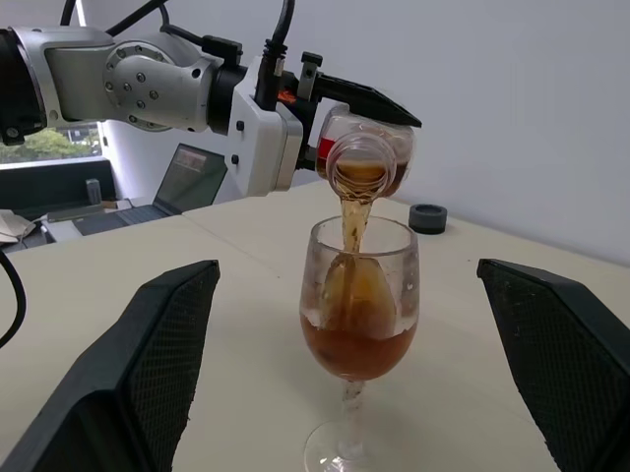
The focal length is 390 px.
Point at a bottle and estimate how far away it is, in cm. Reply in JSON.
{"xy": [364, 152], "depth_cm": 19.9}
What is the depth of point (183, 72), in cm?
23.7
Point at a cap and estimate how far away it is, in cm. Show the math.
Location: (427, 218)
Edges: (409, 219), (446, 219)
Apparent size = 446 - 409 = 37 px
Real size: about 5.7 cm
Distance = focal length * real size / apparent size = 390 * 5.7 / 37 = 60.1 cm
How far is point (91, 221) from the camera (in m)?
0.942
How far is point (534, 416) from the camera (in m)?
0.081
